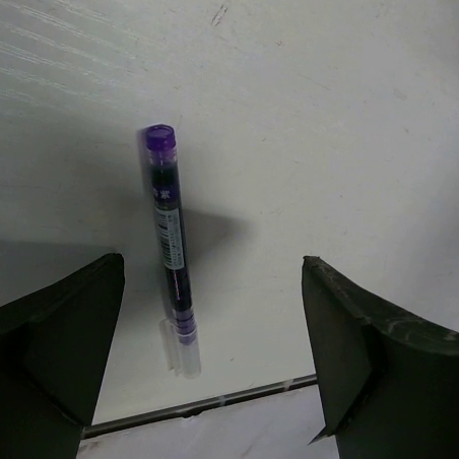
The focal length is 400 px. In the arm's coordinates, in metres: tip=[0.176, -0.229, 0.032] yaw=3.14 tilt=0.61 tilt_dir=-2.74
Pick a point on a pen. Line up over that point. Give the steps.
Pen: pixel (158, 136)
Where the gripper would land: (186, 235)
Gap right in the picture ≈ -0.009 m
Gap up in the picture ≈ 0.049 m
Picture right, in the arm's axes = (cos(yaw), sin(yaw)) = (cos(3.14), sin(3.14)) = (-1.000, 0.002)
Picture up, in the arm's axes = (-sin(yaw), cos(yaw)) = (-0.002, -1.000)
Move = gap right × picture right + gap up × picture up = -0.009 × (-1.000, 0.002) + 0.049 × (-0.002, -1.000) = (0.009, -0.049) m
Goal = tip + move = (0.176, -0.229) + (0.009, -0.049) = (0.185, -0.278) m
Length of the move = √(0.009² + (-0.049)²) = 0.050 m
Lined up before moving (within 0.02 m)? 0.050 ≥ 0.02, so no
